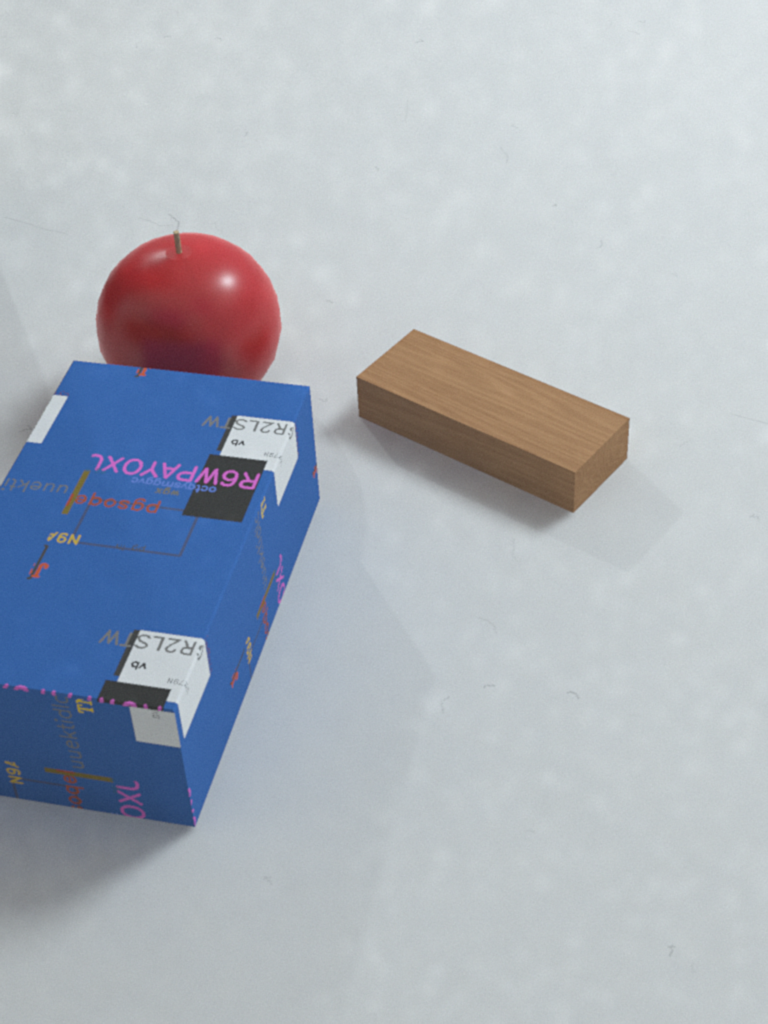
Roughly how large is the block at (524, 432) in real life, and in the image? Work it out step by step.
Physical size ≈ 11.6 cm
Edges: (367, 368), (614, 470)
Size in the image = √((614 − 367)² + (470 − 368)²) = 267 px
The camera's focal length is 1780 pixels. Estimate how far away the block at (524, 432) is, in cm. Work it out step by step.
Distance = focal length × physical size / size in the image = 1780 × 11.6 / 267 = 77.3 cm
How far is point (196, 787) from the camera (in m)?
0.61
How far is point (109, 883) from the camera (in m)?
0.60
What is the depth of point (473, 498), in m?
0.74
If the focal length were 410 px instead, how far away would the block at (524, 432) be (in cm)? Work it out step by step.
Distance = focal length × physical size / size in the image = 410 × 11.6 / 267 = 17.8 cm
